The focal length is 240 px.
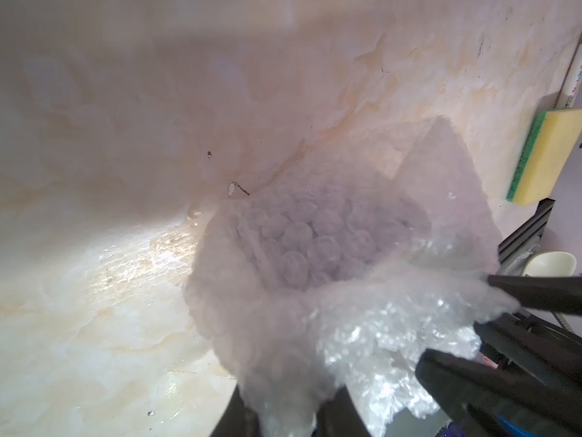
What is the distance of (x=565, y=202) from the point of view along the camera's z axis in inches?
18.47

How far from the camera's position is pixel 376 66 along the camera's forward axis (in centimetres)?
15.6

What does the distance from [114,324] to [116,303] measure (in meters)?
0.01

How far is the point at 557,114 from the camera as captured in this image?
0.979 ft

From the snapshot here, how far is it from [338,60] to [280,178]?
2.81 inches

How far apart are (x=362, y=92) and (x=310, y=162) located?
5.5cm

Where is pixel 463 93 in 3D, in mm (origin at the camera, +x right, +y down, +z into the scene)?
(151, -103, 215)

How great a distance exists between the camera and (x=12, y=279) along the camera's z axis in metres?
0.10

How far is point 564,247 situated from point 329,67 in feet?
2.10

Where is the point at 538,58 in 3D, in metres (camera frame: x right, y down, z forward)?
(0.267, -0.162, 0.266)

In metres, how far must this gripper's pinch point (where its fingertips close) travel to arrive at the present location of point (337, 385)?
0.03

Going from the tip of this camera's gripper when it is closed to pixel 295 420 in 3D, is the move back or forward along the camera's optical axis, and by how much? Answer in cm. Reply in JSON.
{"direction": "back", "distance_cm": 3.3}

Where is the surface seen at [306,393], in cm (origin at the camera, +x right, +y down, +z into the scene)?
(0.4, 4.3, 6.5)

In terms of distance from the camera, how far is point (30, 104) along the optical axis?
82 millimetres

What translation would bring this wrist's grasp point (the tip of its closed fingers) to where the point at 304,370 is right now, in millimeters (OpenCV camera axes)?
(6, -10, -30)

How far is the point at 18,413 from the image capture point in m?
0.11

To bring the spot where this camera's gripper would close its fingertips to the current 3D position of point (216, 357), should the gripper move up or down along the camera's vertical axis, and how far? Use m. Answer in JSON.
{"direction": "down", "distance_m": 0.040}

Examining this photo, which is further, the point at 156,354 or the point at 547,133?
the point at 547,133

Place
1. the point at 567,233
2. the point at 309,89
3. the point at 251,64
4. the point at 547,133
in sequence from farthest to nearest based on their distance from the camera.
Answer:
1. the point at 567,233
2. the point at 547,133
3. the point at 309,89
4. the point at 251,64

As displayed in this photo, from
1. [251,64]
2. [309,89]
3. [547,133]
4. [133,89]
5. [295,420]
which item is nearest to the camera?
[295,420]

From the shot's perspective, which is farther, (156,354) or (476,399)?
(156,354)

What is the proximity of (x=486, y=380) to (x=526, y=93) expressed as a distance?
33.8cm

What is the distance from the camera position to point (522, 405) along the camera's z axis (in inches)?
2.79

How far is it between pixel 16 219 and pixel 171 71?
0.08 m

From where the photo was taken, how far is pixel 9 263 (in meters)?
0.09

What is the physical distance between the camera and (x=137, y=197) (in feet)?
0.36

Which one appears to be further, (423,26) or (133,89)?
(423,26)
